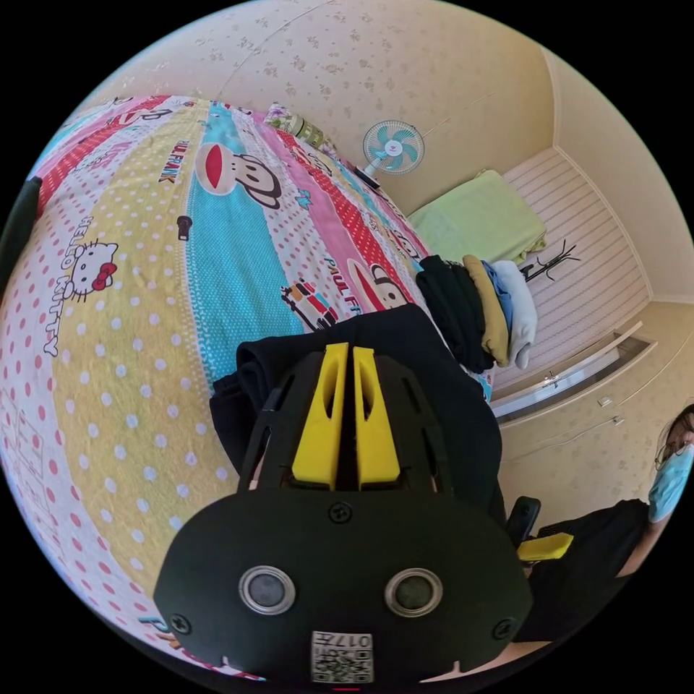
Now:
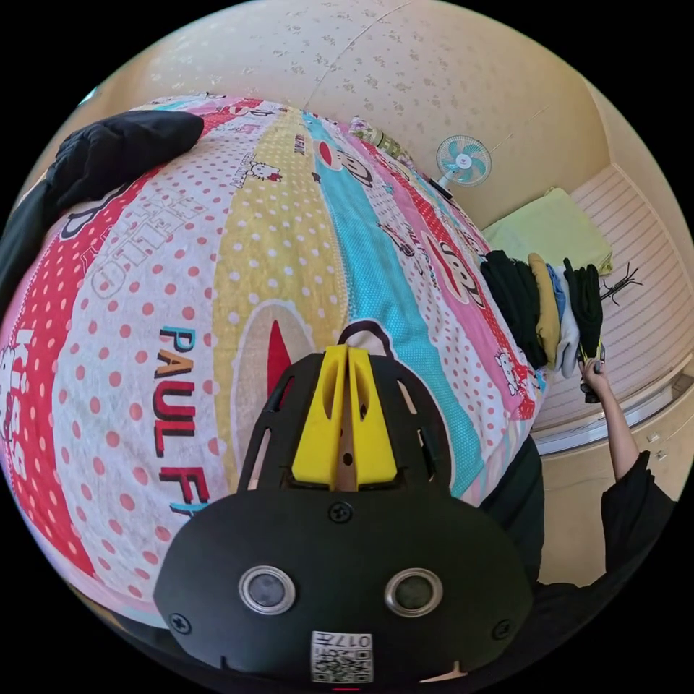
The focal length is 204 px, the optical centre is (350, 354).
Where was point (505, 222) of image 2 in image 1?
[433, 206]
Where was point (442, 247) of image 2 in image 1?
[374, 274]
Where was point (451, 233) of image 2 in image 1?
[382, 243]
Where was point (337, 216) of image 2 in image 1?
[213, 324]
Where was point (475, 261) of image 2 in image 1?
[410, 272]
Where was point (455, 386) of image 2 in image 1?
hidden
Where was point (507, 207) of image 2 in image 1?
[435, 192]
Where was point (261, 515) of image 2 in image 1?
on the gripper
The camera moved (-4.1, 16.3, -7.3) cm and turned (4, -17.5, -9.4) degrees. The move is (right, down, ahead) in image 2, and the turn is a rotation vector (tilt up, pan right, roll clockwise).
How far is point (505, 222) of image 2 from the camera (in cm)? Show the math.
Same point in image 1: (433, 206)
Lens distortion: too large to triangulate
Estimated depth ≈ 164.1 cm
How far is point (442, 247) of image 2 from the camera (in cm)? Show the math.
Same point in image 1: (374, 274)
Lens distortion: too large to triangulate
Estimated depth ≈ 47.6 cm
